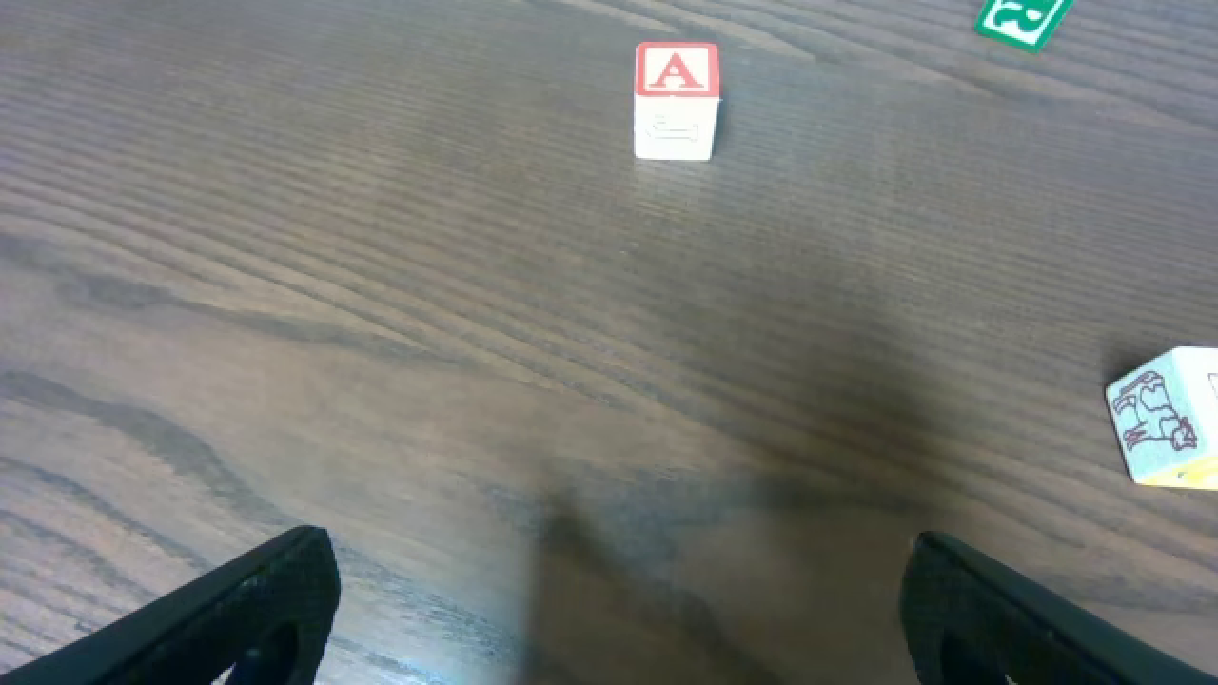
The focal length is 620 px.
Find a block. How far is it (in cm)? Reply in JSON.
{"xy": [674, 65], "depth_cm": 22.2}
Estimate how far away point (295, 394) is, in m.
0.199
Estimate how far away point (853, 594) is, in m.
0.168
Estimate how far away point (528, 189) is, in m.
0.236
